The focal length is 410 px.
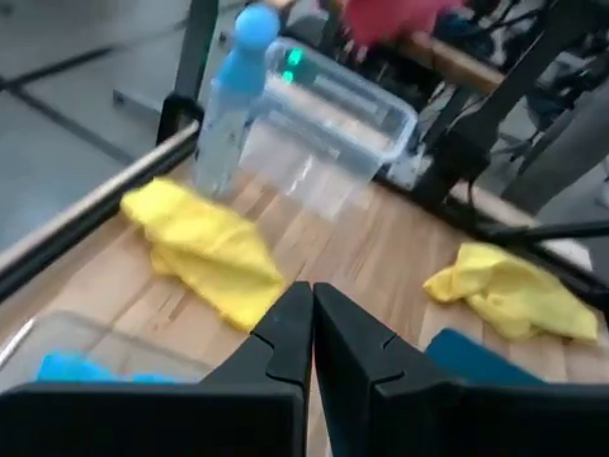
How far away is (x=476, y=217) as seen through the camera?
0.765 m

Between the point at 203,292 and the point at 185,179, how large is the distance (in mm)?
197

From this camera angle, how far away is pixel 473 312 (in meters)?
0.620

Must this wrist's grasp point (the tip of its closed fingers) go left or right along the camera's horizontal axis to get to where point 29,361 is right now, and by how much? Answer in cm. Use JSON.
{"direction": "left", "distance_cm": 25.2}

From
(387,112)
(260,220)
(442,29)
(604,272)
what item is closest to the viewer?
(260,220)

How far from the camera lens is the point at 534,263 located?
0.744m

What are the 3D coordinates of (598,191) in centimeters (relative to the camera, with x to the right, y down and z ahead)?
(238.2, -30.4, 347.0)

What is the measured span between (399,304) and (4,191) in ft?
5.046

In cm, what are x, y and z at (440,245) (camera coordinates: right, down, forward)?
(22.8, 2.9, 70.4)

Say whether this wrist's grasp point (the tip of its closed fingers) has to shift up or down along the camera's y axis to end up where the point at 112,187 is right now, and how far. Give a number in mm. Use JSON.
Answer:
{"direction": "up", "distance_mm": 72}

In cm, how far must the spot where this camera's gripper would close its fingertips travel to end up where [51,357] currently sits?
25.3

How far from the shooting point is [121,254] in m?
0.461

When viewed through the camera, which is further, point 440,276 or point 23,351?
point 440,276

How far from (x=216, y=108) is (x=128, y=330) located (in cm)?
26.6

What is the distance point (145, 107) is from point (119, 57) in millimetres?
564

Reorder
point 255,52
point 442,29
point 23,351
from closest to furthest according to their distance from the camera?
point 23,351
point 255,52
point 442,29

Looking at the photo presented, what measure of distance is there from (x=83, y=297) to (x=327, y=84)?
0.504 meters

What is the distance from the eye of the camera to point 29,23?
2.248m

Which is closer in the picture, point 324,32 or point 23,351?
point 23,351

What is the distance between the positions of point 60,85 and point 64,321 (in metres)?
2.048

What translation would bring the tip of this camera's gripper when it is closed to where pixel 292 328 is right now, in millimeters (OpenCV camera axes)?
(-5, -1, -34)

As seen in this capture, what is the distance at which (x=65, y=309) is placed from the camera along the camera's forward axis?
0.395 m

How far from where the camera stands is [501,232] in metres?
0.737

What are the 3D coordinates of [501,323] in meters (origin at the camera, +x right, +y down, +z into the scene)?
(0.286, 0.138, 0.612)

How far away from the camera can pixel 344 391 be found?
7.4 cm

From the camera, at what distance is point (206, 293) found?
0.458 metres
